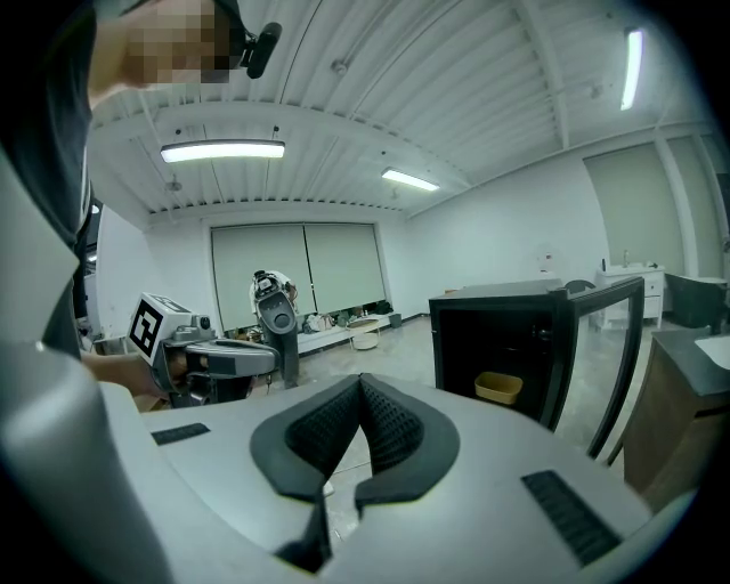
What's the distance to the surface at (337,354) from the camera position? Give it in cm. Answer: The depth is 302.6 cm.
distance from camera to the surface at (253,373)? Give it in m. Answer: It's 0.158 m away.
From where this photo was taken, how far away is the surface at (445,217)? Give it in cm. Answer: 378.6 cm from the camera.
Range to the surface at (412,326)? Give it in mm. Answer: Maybe 3864 mm.
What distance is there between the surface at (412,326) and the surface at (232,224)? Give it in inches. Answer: That's roughly 168.3 in.
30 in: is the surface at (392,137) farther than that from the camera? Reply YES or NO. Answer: YES
